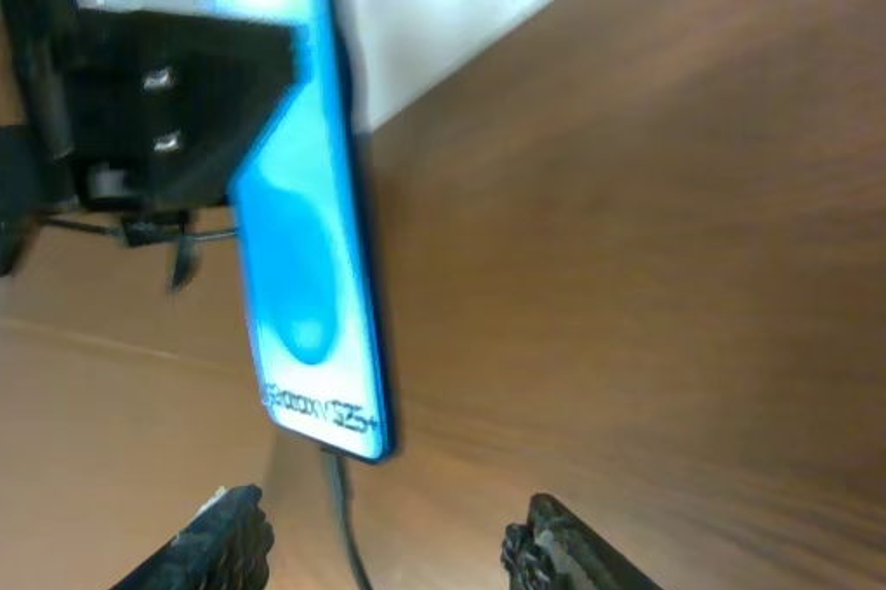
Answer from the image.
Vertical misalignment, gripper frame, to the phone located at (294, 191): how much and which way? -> 0.033 m up
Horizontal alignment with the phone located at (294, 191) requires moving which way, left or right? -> left
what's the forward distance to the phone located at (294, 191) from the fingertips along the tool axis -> around 0.095 m
